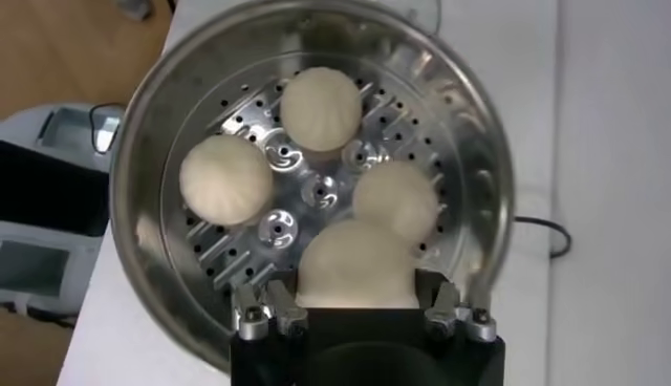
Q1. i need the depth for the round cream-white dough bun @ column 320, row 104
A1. About 29.3 cm

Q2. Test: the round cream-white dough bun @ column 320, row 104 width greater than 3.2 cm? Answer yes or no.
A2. Yes

